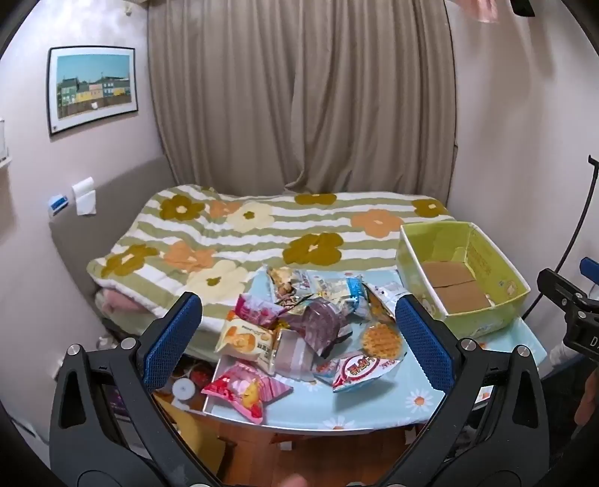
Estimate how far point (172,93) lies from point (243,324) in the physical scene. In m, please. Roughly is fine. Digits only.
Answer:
1.54
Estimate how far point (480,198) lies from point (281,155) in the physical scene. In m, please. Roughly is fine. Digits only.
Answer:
1.20
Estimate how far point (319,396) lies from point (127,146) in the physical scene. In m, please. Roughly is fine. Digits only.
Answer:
1.48
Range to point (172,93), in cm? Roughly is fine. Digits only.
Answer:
117
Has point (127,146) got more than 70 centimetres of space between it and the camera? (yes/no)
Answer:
Yes
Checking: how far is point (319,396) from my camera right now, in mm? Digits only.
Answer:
313
